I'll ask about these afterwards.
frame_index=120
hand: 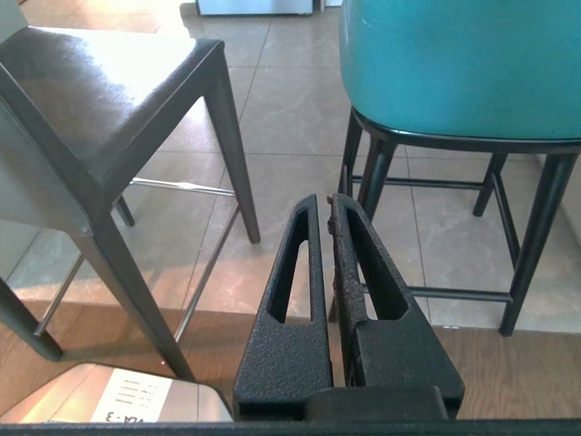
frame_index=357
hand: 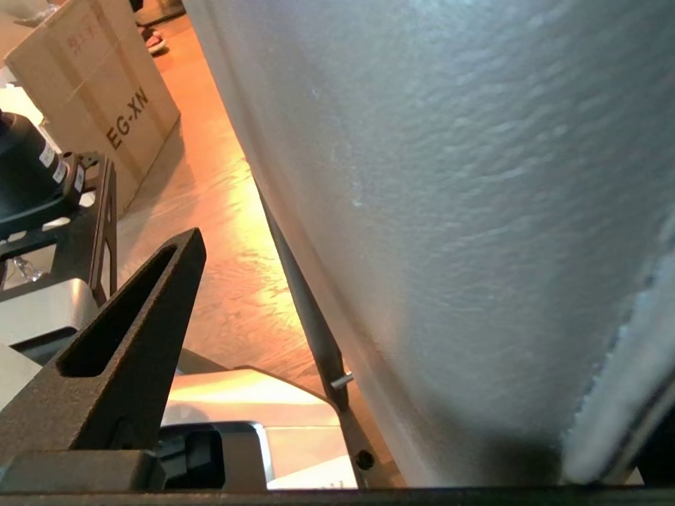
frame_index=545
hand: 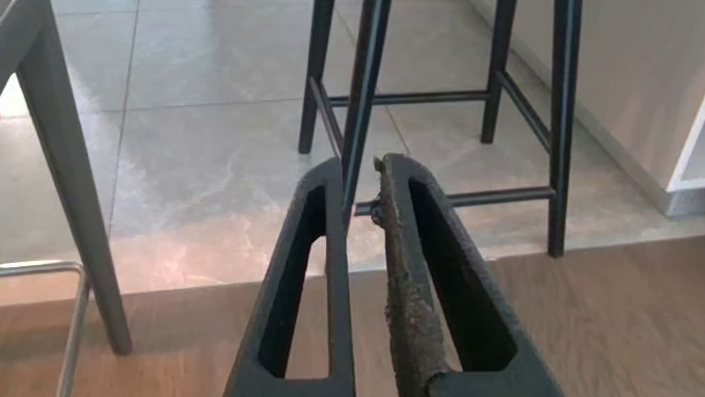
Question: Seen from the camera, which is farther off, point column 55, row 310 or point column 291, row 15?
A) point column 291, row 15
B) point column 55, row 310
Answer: A)

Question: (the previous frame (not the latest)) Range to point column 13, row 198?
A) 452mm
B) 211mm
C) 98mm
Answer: A)

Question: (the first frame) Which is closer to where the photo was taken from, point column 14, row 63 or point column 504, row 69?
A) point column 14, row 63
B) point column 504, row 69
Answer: B)

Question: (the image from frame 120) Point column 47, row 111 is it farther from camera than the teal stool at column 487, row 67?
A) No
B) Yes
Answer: B)

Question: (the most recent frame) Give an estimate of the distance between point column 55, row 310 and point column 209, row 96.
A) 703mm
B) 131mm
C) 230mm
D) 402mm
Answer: A)

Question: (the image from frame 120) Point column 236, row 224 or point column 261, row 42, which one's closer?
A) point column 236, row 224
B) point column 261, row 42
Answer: A)

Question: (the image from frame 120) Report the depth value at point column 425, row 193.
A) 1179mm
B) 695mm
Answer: A)

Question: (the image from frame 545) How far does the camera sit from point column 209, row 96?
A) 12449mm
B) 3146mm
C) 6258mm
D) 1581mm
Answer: D)

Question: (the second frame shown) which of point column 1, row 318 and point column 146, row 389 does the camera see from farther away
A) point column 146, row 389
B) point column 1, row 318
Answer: B)

